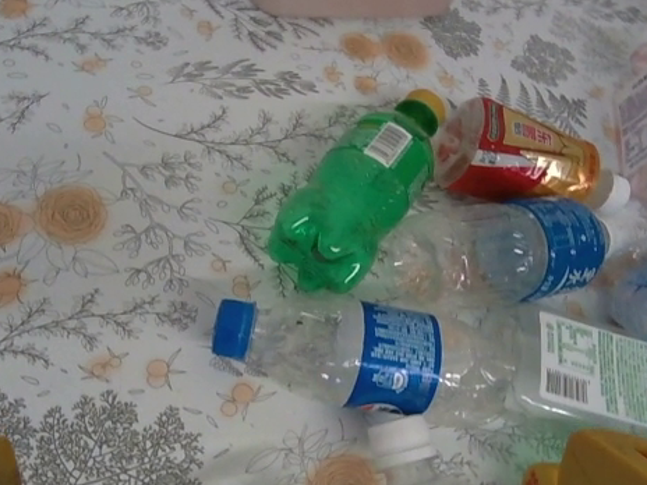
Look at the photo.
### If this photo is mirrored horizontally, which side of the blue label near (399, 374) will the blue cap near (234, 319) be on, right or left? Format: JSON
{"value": "right"}

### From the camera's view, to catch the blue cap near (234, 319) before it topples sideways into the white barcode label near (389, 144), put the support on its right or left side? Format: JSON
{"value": "right"}

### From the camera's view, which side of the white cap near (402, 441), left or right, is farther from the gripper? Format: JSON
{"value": "right"}

